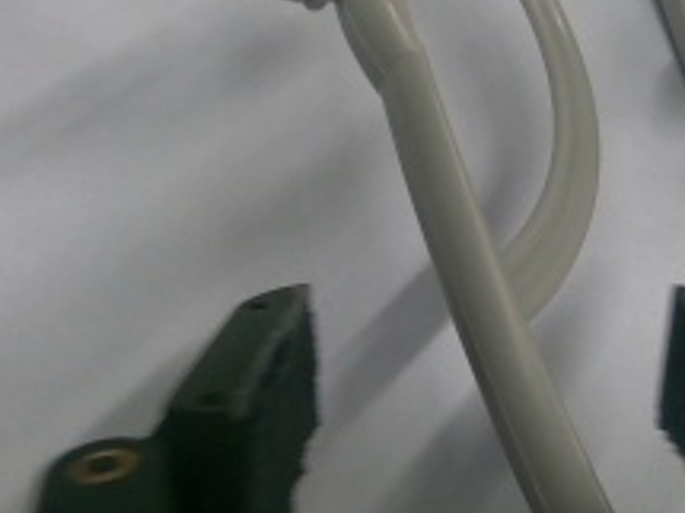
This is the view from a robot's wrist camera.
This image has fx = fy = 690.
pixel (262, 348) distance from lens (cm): 8.0
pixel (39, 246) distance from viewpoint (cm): 13.4
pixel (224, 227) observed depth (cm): 13.9
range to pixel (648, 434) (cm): 12.3
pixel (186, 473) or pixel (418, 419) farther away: pixel (418, 419)
